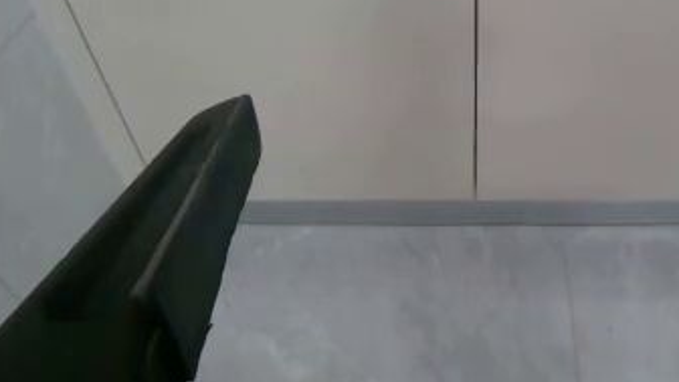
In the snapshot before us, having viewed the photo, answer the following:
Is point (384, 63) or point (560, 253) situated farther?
point (560, 253)

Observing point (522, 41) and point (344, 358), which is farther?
point (344, 358)

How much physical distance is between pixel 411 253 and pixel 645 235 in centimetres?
35.3

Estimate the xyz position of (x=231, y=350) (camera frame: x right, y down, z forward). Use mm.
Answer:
(-136, 208, 920)

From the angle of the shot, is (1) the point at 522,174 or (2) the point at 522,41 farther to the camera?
(1) the point at 522,174

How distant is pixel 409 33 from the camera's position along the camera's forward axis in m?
0.689

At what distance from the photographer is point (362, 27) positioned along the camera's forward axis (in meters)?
0.693

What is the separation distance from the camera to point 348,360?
2.907ft

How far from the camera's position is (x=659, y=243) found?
916 millimetres

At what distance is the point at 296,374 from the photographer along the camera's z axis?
0.884 meters

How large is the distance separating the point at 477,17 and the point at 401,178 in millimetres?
267

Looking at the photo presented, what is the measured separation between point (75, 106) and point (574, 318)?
0.674 meters

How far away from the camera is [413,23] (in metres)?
0.680

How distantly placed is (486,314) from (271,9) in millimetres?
492

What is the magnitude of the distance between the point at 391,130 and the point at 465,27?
6.84 inches

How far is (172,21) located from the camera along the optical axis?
0.719 meters

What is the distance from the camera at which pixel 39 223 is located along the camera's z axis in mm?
755

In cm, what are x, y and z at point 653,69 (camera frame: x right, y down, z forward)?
(34.7, -13.4, 67.8)

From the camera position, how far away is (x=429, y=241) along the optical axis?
0.990 meters

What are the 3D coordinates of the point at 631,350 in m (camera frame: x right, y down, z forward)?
(0.379, 0.210, 0.820)

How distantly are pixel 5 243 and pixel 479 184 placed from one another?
0.528 m
